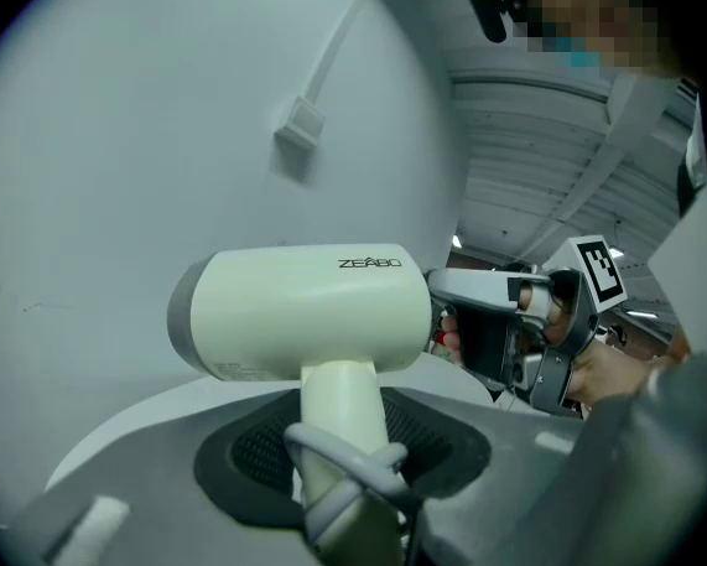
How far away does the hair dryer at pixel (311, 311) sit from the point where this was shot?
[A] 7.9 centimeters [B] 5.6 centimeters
A
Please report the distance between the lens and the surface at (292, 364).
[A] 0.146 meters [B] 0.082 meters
B
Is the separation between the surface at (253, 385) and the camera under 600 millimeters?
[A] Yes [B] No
A
